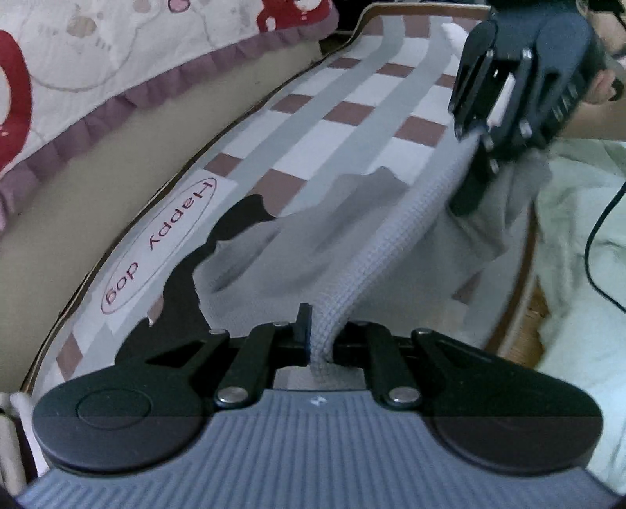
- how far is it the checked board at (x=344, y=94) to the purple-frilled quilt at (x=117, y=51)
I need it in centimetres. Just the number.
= 39.2
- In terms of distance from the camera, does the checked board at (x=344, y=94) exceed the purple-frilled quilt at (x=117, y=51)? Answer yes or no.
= Yes
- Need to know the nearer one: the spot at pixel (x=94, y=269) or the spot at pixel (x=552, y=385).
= spot at pixel (x=552, y=385)
